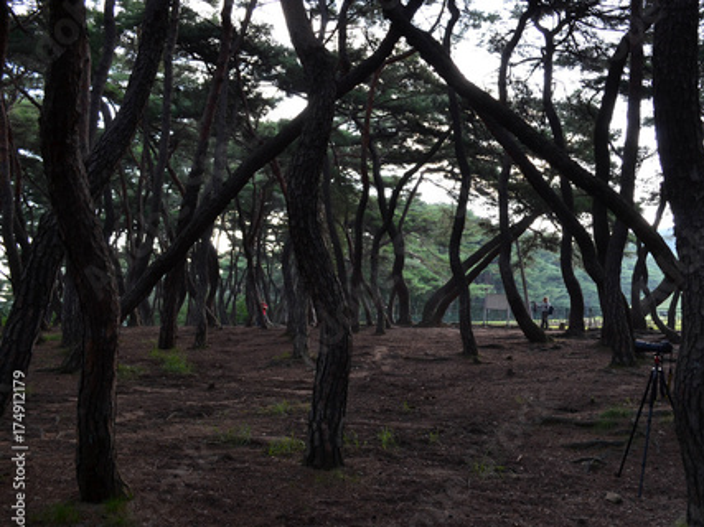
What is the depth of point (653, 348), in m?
5.20
